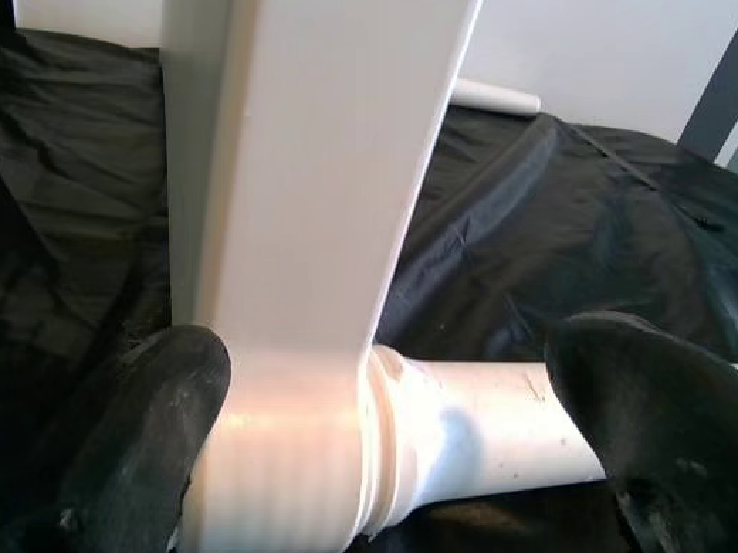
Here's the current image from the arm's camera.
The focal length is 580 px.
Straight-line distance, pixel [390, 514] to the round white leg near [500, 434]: 3.7 centimeters.
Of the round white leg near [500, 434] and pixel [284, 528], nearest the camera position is pixel [284, 528].
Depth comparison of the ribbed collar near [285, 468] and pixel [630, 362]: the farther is the ribbed collar near [285, 468].
